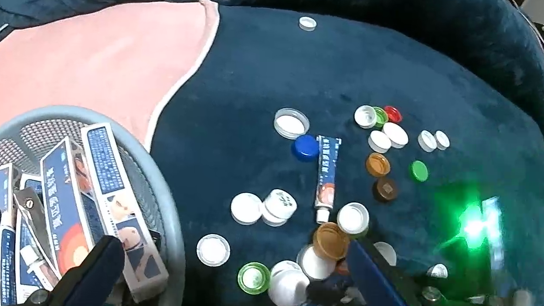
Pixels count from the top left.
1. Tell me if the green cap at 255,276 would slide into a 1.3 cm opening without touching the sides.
No
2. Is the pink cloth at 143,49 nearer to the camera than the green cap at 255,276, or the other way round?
green cap
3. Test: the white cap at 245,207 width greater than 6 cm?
No
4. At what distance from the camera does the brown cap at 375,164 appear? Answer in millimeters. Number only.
278
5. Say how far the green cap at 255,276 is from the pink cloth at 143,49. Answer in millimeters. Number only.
329
